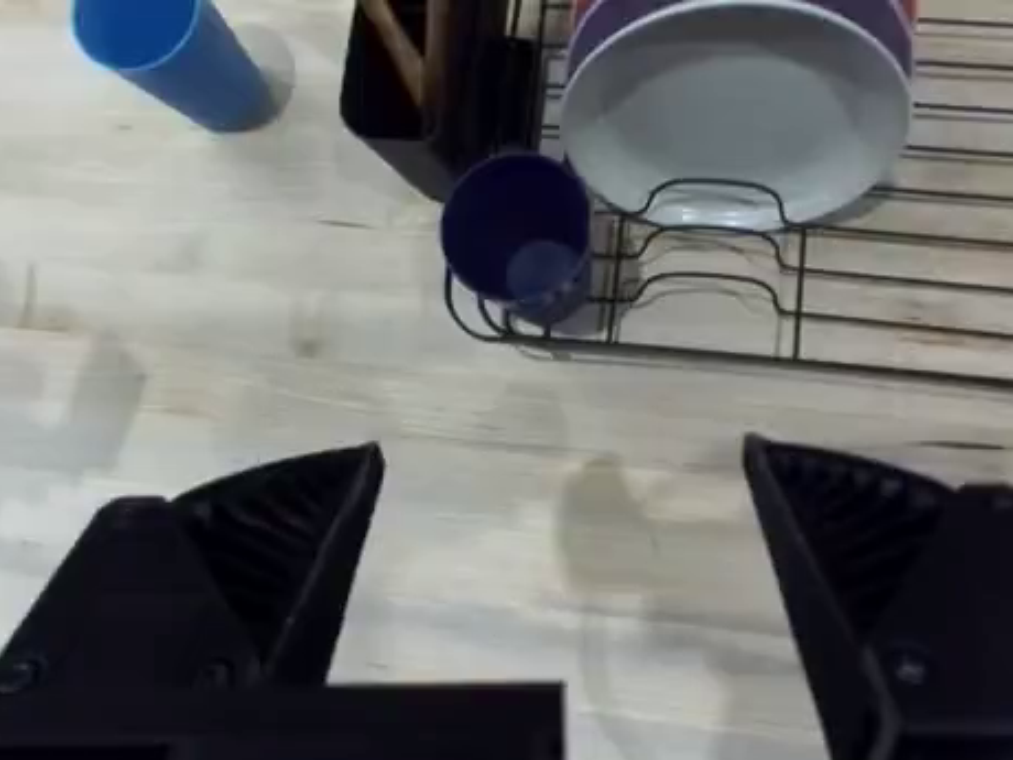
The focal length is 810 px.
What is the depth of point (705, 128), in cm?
44.1
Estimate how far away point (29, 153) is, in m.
0.561
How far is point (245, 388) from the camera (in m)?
0.523
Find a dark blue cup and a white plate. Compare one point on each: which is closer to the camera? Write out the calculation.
Dark blue cup: pixel (514, 228), depth: about 46.4 cm
White plate: pixel (745, 89), depth: about 41.2 cm
Depths: 41.2 < 46.4
Closer: white plate
